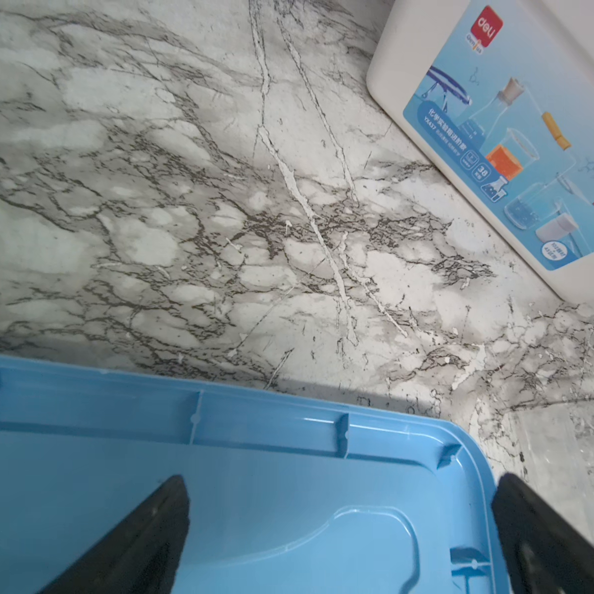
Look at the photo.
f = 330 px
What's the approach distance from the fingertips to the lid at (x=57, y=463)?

1.1 in from the fingertips.

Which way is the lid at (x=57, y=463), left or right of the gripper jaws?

Hmm, left.

